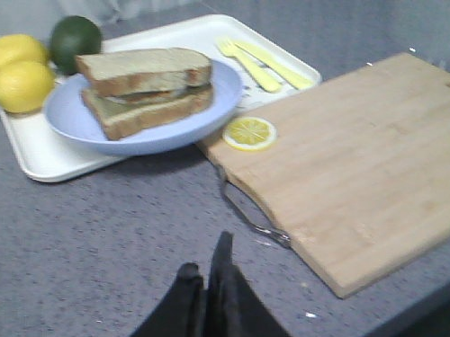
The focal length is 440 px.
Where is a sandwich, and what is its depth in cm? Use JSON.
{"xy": [142, 89], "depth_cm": 45.5}
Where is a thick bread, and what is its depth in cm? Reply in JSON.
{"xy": [160, 69], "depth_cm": 46.3}
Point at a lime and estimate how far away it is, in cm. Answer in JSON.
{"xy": [76, 36], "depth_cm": 57.3}
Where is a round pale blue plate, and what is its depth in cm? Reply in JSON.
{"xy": [67, 116], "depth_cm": 50.5}
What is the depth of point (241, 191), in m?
0.420
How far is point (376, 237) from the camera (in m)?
0.362
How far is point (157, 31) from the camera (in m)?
0.692
